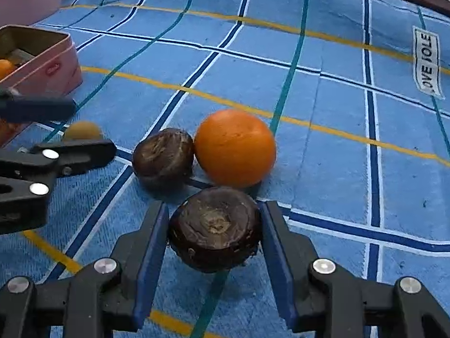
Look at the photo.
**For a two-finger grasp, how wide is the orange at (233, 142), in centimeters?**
approx. 4.2 centimeters

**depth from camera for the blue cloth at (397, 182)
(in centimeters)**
approx. 16.5 centimeters

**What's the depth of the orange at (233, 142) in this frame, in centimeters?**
approx. 15.6 centimeters

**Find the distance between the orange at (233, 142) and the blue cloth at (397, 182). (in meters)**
approx. 0.114 meters

